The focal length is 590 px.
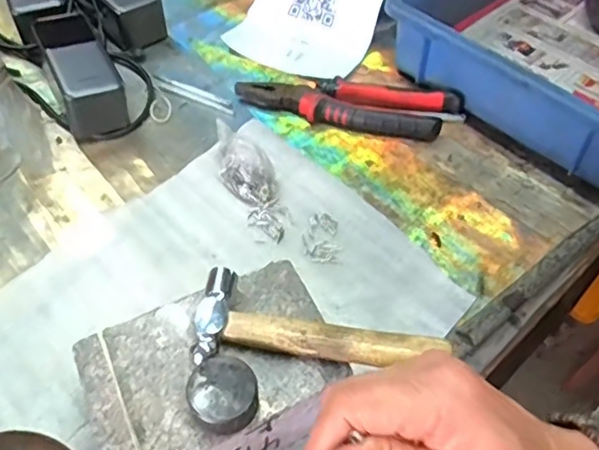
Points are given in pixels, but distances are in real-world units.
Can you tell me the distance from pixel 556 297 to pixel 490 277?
0.058 meters

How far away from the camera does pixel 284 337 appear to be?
34.8 centimetres

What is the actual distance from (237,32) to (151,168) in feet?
0.683

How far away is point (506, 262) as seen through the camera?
484 millimetres

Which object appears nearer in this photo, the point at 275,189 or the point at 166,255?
the point at 166,255

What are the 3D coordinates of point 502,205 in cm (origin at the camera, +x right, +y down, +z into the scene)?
(17.9, -1.7, 52.3)

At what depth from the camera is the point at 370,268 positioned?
0.473 m

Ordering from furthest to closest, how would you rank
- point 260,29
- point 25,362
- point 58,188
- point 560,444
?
point 260,29 > point 58,188 > point 25,362 > point 560,444

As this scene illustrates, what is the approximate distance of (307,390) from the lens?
34.2cm

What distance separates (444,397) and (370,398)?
2.8 cm

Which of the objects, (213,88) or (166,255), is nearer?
(166,255)

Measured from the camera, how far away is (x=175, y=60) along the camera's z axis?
651 mm

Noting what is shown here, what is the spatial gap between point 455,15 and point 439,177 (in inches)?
13.04

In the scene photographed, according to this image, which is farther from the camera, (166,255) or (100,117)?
(100,117)

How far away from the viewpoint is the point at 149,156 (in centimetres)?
55.4

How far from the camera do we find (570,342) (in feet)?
3.537

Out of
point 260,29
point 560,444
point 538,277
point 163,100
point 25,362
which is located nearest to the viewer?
point 560,444

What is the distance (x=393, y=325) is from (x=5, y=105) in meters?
0.384

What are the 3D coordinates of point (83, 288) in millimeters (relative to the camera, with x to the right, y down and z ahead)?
(-162, 48, 444)

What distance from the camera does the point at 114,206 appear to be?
49.9cm

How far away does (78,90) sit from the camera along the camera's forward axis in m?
0.531

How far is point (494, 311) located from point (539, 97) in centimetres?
19.6

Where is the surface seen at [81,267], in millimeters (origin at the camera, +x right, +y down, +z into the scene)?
(-166, 32, 454)
